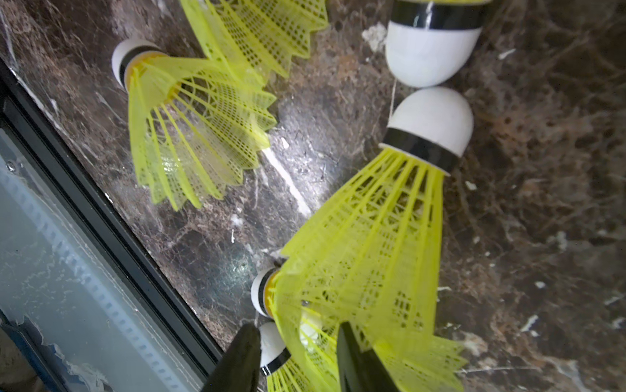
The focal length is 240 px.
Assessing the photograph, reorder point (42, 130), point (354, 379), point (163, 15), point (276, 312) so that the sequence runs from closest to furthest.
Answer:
1. point (354, 379)
2. point (276, 312)
3. point (163, 15)
4. point (42, 130)

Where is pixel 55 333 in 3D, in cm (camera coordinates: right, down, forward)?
(-38.7, 19.2, 34.2)

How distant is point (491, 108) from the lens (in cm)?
9.4

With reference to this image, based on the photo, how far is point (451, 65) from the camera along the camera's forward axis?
3.02 inches

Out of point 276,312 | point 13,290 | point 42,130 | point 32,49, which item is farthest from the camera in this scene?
point 13,290

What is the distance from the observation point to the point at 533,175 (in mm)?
98

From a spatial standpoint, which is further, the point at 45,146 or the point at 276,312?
the point at 45,146

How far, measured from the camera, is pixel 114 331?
26.7 cm

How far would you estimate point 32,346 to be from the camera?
0.39m

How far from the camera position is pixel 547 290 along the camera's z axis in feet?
0.37

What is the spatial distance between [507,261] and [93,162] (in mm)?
270

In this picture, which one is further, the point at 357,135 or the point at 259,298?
the point at 259,298

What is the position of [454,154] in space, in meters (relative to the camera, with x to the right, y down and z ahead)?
(0.046, -0.013, 0.083)

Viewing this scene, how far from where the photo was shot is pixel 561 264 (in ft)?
0.35

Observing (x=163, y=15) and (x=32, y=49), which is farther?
(x=32, y=49)

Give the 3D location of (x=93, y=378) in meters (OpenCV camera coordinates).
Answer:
(-0.339, 0.260, 0.354)

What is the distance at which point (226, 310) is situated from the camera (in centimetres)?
19.1

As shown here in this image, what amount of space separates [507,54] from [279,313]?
0.389 ft

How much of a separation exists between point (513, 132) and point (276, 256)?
128 mm

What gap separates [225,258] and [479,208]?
0.15 m

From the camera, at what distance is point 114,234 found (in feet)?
0.67

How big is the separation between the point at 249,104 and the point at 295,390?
6.14 inches

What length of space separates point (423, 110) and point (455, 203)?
47 mm
